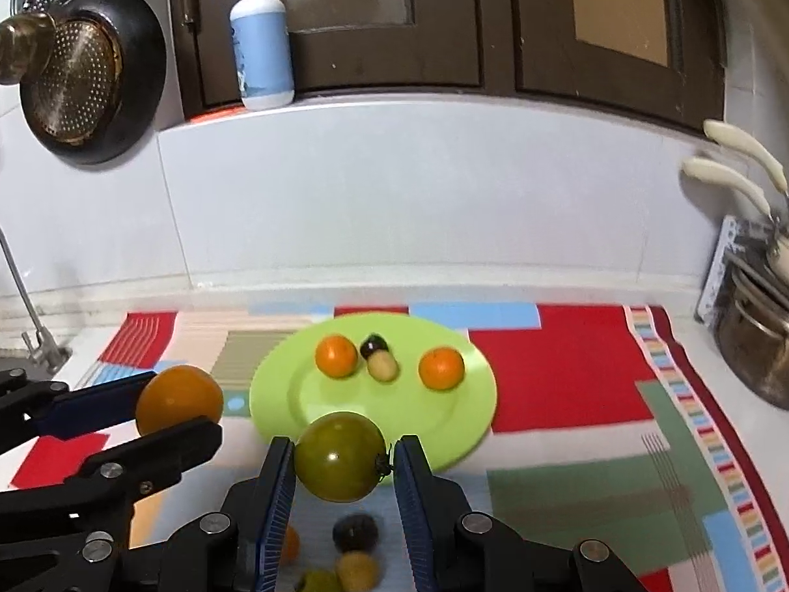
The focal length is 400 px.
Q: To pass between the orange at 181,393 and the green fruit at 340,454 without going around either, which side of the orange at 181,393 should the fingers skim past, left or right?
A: right
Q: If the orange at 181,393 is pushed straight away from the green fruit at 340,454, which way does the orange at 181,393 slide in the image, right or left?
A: left
